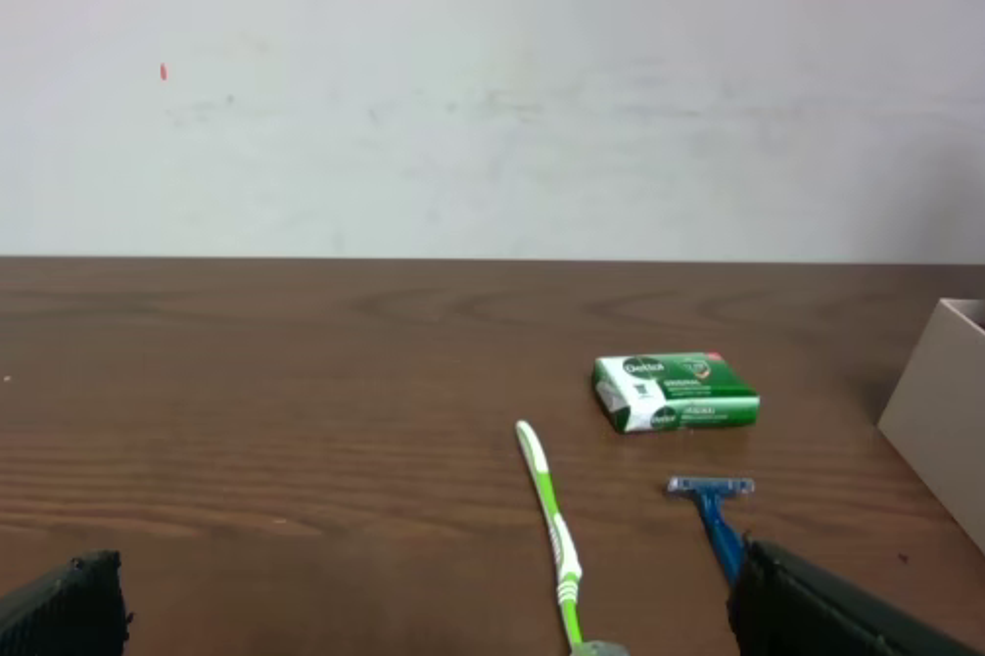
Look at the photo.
the blue razor camera range ... 34 cm
the green-and-white Dettol soap packet tip-to-tip length ... 9 cm
the green-and-white Dettol soap packet z distance from camera ... 38 cm
